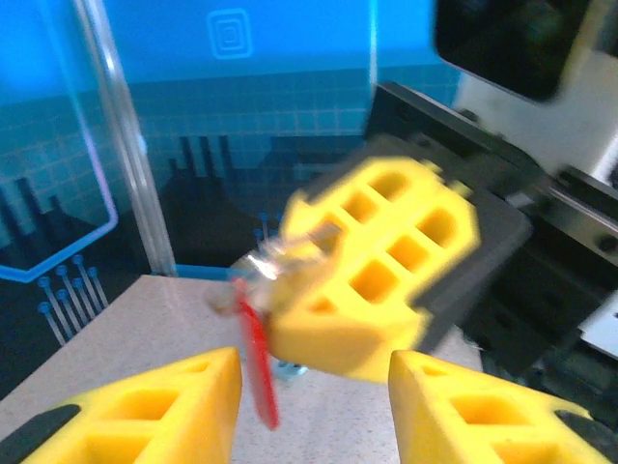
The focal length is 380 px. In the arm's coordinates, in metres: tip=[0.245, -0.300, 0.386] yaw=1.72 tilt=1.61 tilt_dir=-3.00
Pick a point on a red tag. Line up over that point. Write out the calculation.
Red tag: pixel (254, 333)
Spot straight below the gripper: (314, 369)
Error right in the image ~ -0.012 m
Error up in the image ~ -0.001 m
Image right, in the arm's axes = (cos(yaw), sin(yaw)) = (cos(1.72), sin(1.72)) = (-0.149, 0.989)
Image up, in the arm's axes = (-sin(yaw), cos(yaw)) = (-0.989, -0.149)
Move = error right * image right + error up * image up = -0.012 * (-0.149, 0.989) + (-0.001) * (-0.989, -0.149) = (0.003, -0.012) m
New position = tip + move = (0.245, -0.300) + (0.003, -0.012) = (0.248, -0.312) m
Length of the move = sqrt(0.003**2 + (-0.012)**2) = 0.012 m
Already lined up (within 0.02 m)? 0.012 < 0.02, so yes
